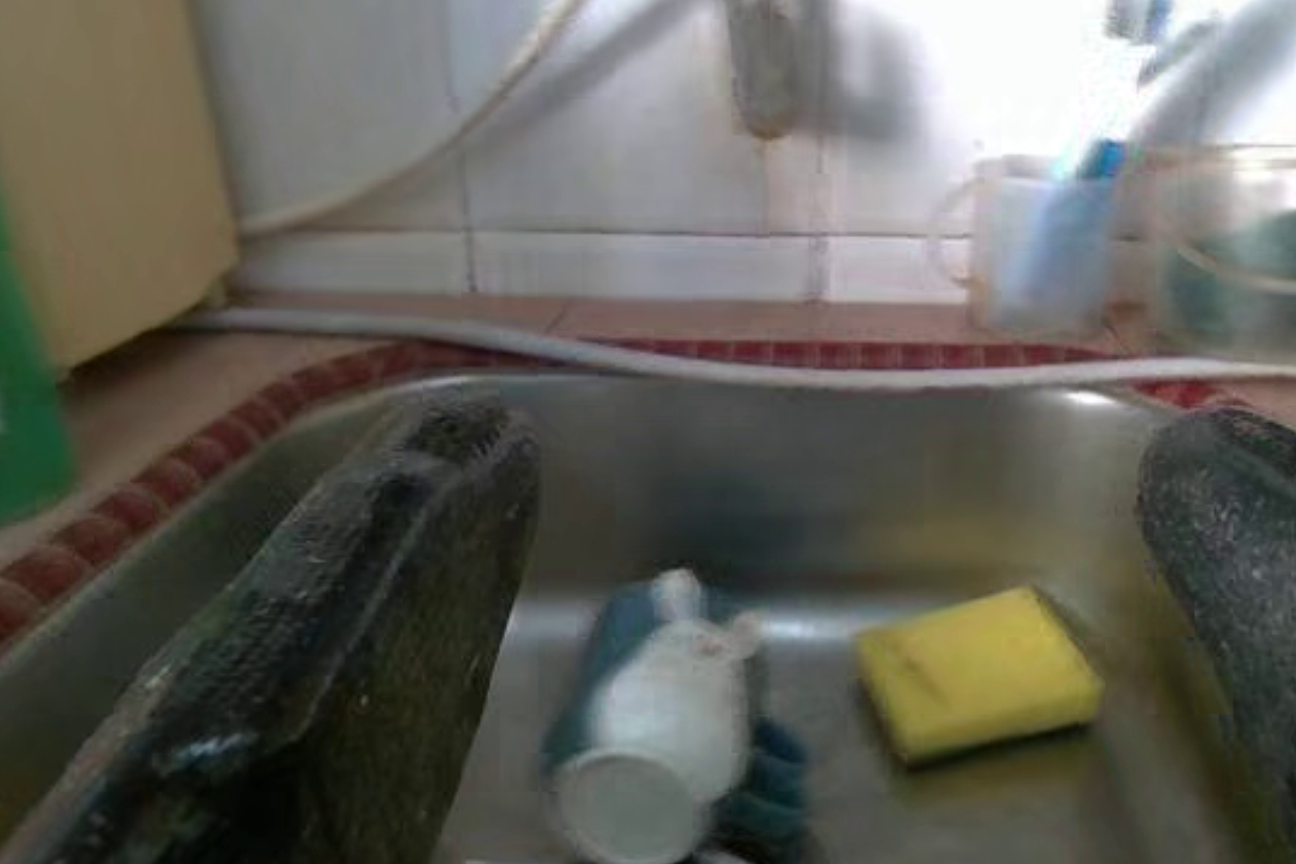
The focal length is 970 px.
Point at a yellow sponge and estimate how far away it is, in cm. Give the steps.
Location: (959, 679)
Edges: (877, 704), (1075, 649)
Size in pixels = sqrt((1075 - 877)^2 + (704 - 649)^2) = 205 px
True size: about 9.6 cm
Depth = focal length * true size / size in pixels = 970 * 9.6 / 205 = 45.4 cm
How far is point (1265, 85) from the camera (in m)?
0.483
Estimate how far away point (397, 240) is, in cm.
52.7
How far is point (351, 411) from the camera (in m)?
0.435
